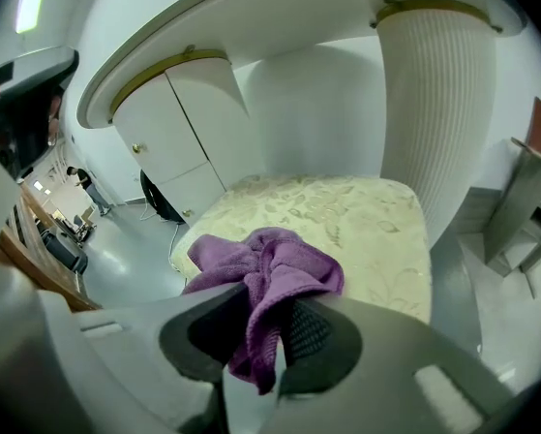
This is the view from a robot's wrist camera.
Report the depth value at the spot at [385, 186]. Use meters. Digits only.
0.174
Tell me how far into the scene the spot at [138, 265] sits, measured from the camera. Use meters. Digits only.
0.977
Say how far the spot at [138, 265] is from the spot at [363, 275]. Use meters. Digits only.
1.551
What depth would a depth sensor at the camera report for the spot at [363, 275]? Use meters. Digits only.
0.112
What's the camera's distance to the spot at [198, 170]? Use meters. Digits only.
0.327
Pick the farther one: the spot at [363, 129] or the spot at [289, 185].
spot at [363, 129]
